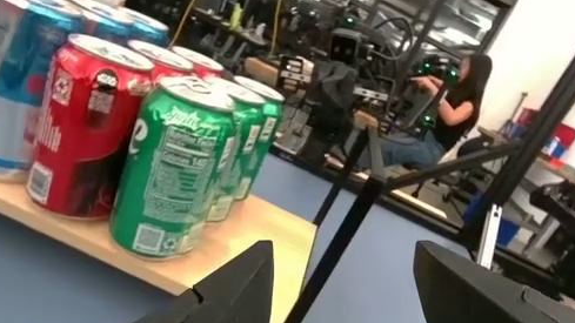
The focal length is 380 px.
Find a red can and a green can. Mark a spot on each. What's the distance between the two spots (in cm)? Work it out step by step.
Red can: pixel (100, 72), depth ≈ 24.2 cm
Green can: pixel (181, 141), depth ≈ 24.4 cm
Gap in the image plane ≈ 6.8 cm
Depth gap = 24.4 - 24.2 = 0.2 cm
Total distance = √(gap in the image plane² + depth gap²) = √(6.8² + 0.2²) = 6.8 cm
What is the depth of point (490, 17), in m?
4.536
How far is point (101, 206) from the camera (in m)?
0.289
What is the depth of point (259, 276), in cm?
8.4
